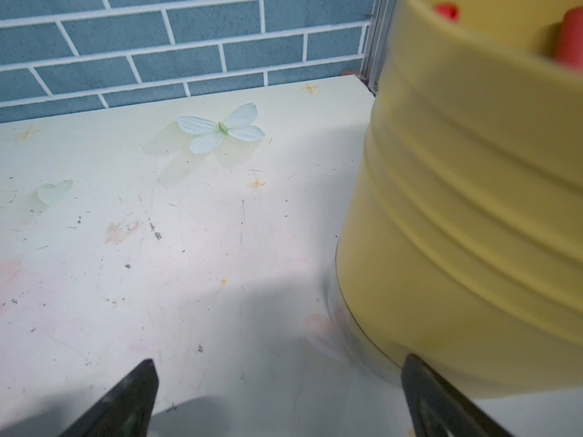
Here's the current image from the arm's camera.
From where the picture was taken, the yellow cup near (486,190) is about 2 inches away.
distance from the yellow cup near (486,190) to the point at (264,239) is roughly 7 inches
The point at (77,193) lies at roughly 9 inches from the camera.
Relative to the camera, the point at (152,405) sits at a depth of 3 inches.
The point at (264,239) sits 8 inches from the camera.
